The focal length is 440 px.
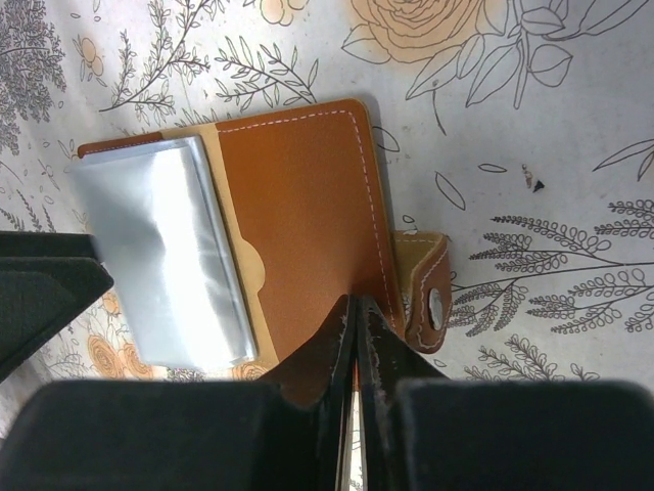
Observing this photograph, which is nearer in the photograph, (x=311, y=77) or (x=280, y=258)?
(x=311, y=77)

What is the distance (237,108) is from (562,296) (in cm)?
12.2

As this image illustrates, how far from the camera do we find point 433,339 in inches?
5.21

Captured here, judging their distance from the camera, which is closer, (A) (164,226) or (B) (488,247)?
(B) (488,247)

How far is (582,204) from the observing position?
10.4 centimetres

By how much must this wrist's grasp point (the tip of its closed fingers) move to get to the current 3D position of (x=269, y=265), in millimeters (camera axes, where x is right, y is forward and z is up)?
(-31, 16, 13)

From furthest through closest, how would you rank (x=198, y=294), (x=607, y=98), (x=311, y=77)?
(x=198, y=294) → (x=311, y=77) → (x=607, y=98)

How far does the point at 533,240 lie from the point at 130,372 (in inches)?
10.16

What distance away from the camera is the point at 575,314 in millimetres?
114

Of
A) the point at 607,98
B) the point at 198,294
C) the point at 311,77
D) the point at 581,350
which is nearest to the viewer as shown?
the point at 607,98

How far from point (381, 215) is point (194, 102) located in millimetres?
89

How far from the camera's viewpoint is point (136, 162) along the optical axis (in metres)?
0.170

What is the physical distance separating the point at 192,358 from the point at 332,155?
0.393 ft

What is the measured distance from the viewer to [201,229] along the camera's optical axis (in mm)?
172

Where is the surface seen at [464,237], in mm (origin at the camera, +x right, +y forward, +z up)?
(40, 125, 2)

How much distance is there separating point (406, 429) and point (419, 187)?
0.105 meters

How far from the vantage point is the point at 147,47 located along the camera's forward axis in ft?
0.577

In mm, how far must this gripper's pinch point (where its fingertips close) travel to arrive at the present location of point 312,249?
24

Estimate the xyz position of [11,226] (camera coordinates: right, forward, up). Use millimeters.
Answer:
(-211, 311, 13)

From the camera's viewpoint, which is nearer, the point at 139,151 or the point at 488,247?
the point at 488,247

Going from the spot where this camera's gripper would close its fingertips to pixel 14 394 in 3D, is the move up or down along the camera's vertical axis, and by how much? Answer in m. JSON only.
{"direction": "down", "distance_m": 0.126}

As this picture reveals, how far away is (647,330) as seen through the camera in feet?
0.343

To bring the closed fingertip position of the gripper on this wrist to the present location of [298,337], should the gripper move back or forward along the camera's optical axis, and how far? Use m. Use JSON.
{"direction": "forward", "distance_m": 0.019}

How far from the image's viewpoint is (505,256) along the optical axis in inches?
4.72

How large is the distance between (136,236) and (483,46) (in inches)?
5.80

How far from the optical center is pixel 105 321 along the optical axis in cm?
27.9

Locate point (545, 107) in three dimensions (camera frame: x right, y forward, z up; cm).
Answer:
(5.3, 10.3, 3.3)
